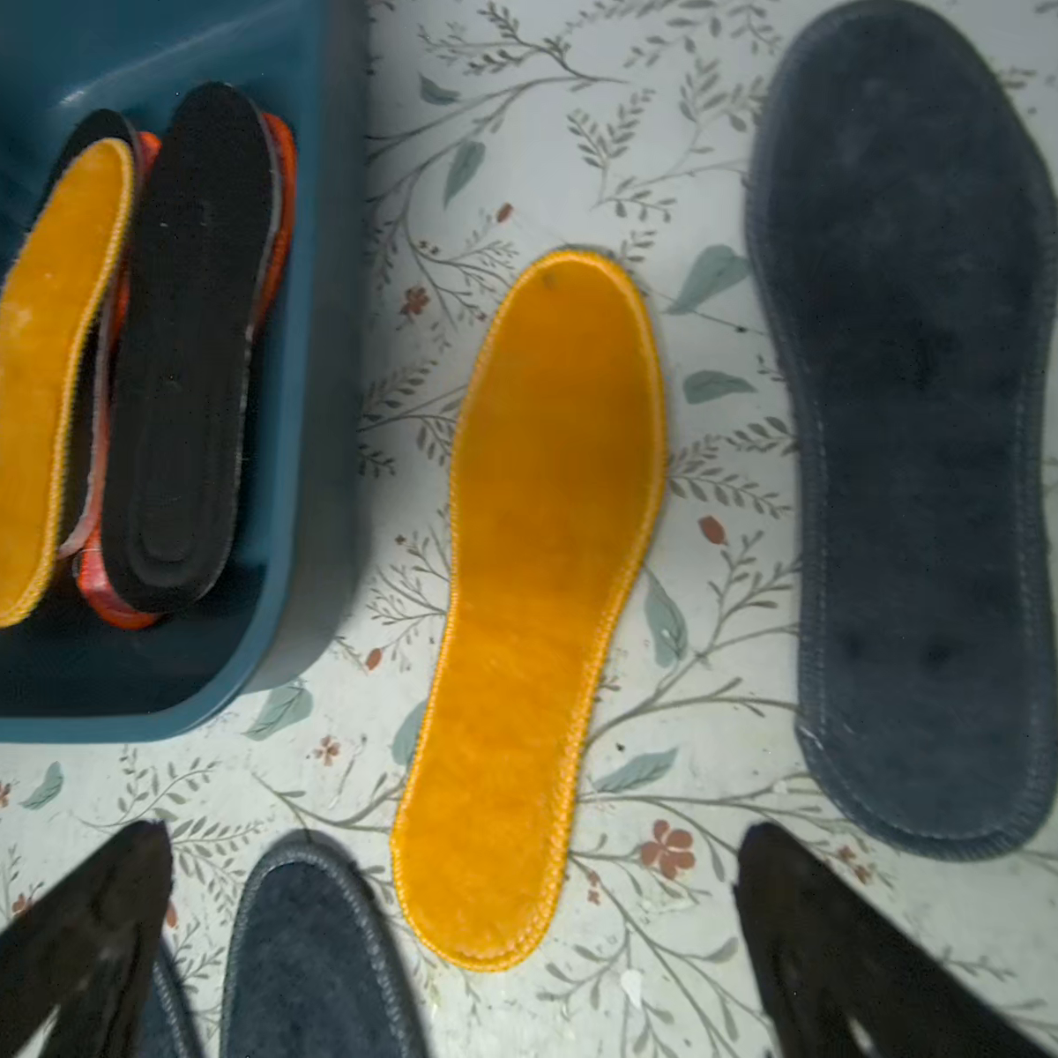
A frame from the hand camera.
Leave the rightmost of the two items and take the other. Which one gets taken, the fuzzy dark grey-blue foot-shaped insole at (904, 222) or the orange-yellow insole at (557, 475)?
A) the fuzzy dark grey-blue foot-shaped insole
B) the orange-yellow insole
B
Suppose a camera move to centre the black insole at (204, 222) is too large. Which side of centre will the black insole at (204, 222) end up on, left or right?
A) left
B) right
B
Interpolating halfway from the fuzzy dark grey-blue foot-shaped insole at (904, 222) toward the orange-yellow insole at (557, 475), is the new point to the left or right of where you started?
A) left
B) right
A
Which vertical edge of the frame is the closest one to the black insole at (204, 222), left or right?
A) right
B) left
B
